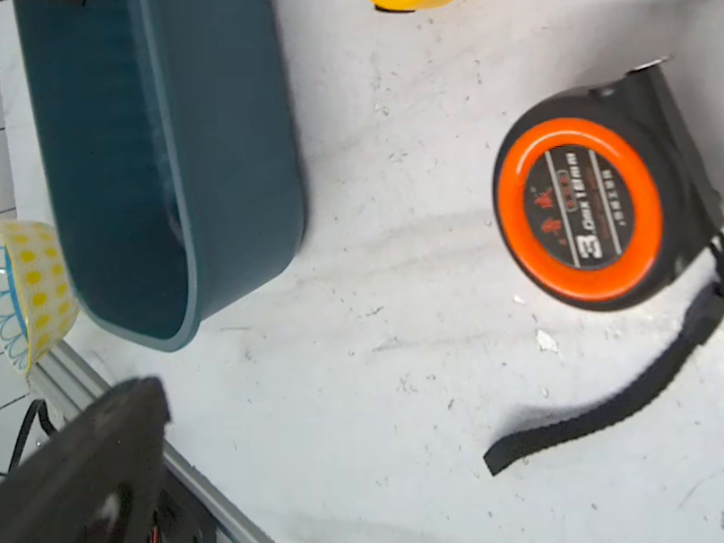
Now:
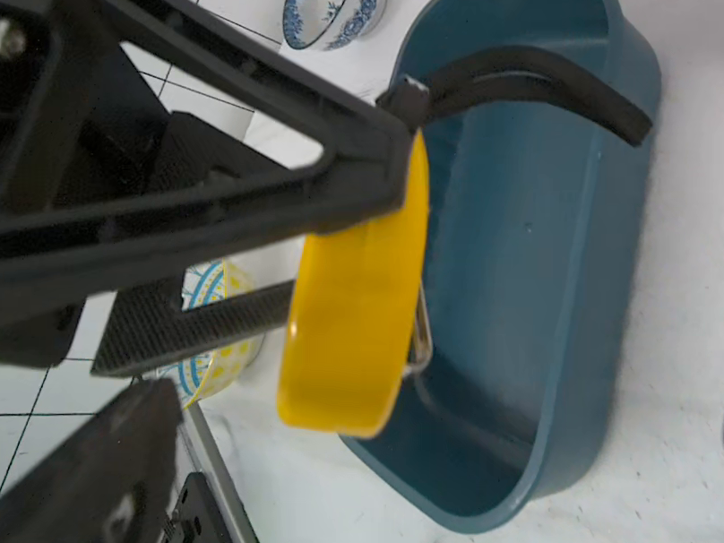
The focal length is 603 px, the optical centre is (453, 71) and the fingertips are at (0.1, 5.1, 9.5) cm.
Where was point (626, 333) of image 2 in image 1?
[294, 107]
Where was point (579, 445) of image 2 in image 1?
[260, 225]
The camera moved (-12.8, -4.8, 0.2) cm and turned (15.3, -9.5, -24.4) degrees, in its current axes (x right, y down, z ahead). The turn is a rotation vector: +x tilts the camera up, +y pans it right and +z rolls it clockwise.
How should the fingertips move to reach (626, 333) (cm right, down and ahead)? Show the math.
Match in image 1: (294, 107)
Lens distortion: small
Corrected for the turn = (294, 107) rotated by (-15.3, 9.5, 24.4) degrees = (356, 217)
Disparity in x = 356 - 626 = -270 px
Pixels from centre = 356 - 453 = -97 px
Depth = (focal length * move right - pixels from centre * move ahead) / disparity = (603 * (-12.8) - (-97) * 0.2) / (-270) = (-7718.4 - (-19.4)) / (-270) = -7699 / (-270) = 28.5 cm
Right of the camera ~ 8.2 cm
Down from the camera ~ 11.6 cm
Offset = (right, down, depth) - fingertips = (8.2, 11.6, 28.5) - (0.1, 5.1, 9.5) = (8.1, 6.5, 19.0) cm
Between the fingers? no
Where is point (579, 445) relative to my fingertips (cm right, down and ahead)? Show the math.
Match in image 1: (260, 225)
Lens distortion: small
Corrected for the turn = (260, 225) rotated by (-15.3, 9.5, 24.4) degrees = (269, 315)
Disparity in x = 269 - 579 = -310 px
Pixels from centre = 269 - 453 = -184 px
Depth = (focal length * move right - pixels from centre * move ahead) / disparity = (603 * (-12.8) - (-184) * 0.2) / (-310) = (-7718.4 - (-36.8)) / (-310) = -7681.6 / (-310) = 24.8 cm
Right of the camera ~ 5.2 cm
Down from the camera ~ 14.4 cm
Offset = (right, down, depth) - fingertips = (5.2, 14.4, 24.8) - (0.1, 5.1, 9.5) = (5.1, 9.3, 15.3) cm
Between the fingers? no
